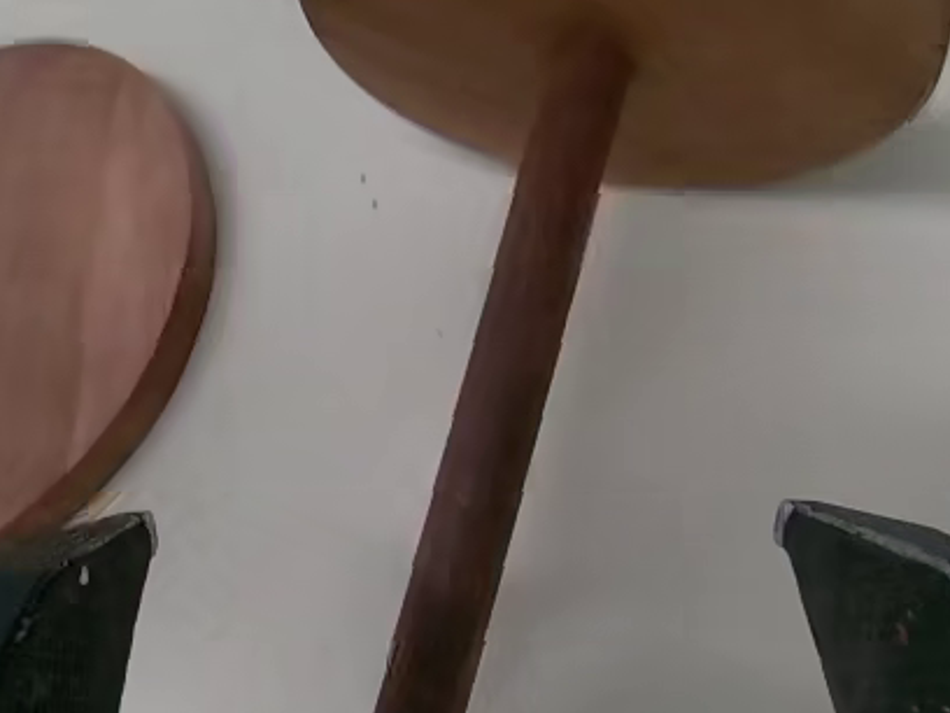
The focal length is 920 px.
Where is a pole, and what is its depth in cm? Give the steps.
Position in the image: (487, 490)
Opposite edges: (427, 519), (508, 540)
Size in the image = sqrt((508 - 427)^2 + (540 - 519)^2) = 84 px
True size: about 1.1 cm
Depth = focal length * true size / size in the image = 920 * 1.1 / 84 = 12.0 cm
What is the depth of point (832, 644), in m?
0.092
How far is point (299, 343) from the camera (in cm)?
19.2
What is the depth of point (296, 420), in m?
0.186
